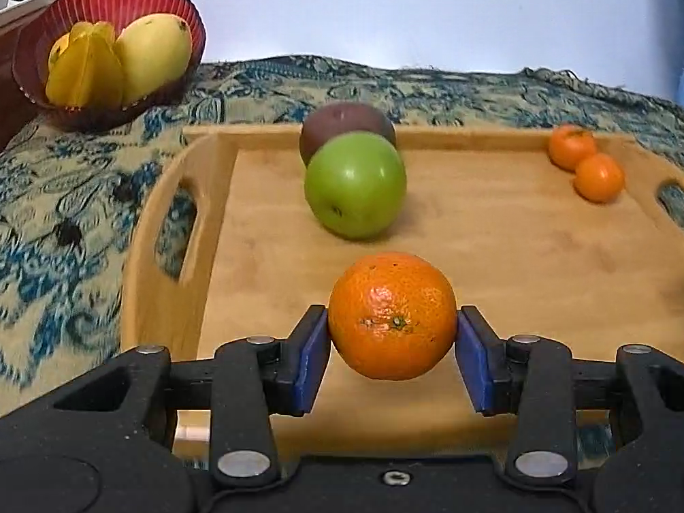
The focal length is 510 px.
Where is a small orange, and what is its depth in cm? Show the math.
Location: (392, 313)
Opposite edges: (328, 316), (456, 316)
Size in pixels = 456 - 328 = 128 px
Physical size ≈ 3.7 cm
Distance from the camera = focal length · physical size / size in pixels = 510 · 3.7 / 128 = 14.7 cm
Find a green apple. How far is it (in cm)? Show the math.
Location: (354, 180)
Opposite edges: (355, 131), (355, 239)
Size in pixels = 239 - 131 = 108 px
Physical size ≈ 6.0 cm
Distance from the camera = focal length · physical size / size in pixels = 510 · 6.0 / 108 = 28.3 cm
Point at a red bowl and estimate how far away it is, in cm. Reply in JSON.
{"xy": [124, 2], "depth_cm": 51.8}
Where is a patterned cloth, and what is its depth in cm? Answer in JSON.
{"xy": [7, 304], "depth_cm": 22.8}
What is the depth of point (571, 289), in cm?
27.3
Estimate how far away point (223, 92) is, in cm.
50.1
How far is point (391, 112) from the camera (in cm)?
47.7
